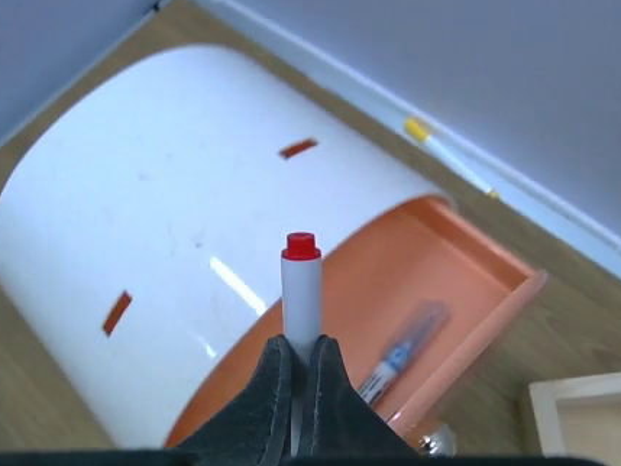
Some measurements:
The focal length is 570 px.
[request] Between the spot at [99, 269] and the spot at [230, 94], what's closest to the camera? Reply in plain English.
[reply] The spot at [99, 269] is the nearer one.
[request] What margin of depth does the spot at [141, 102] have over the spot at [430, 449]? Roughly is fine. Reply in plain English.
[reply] About 6 centimeters.
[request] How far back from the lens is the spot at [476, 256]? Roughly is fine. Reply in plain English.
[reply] Roughly 30 centimeters from the viewpoint.
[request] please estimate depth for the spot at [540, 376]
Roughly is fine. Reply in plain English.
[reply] About 44 centimeters from the camera.
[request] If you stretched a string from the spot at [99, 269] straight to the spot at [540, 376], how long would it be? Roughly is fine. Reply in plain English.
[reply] Roughly 35 centimeters.
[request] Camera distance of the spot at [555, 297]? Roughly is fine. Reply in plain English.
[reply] The depth is 47 centimeters.
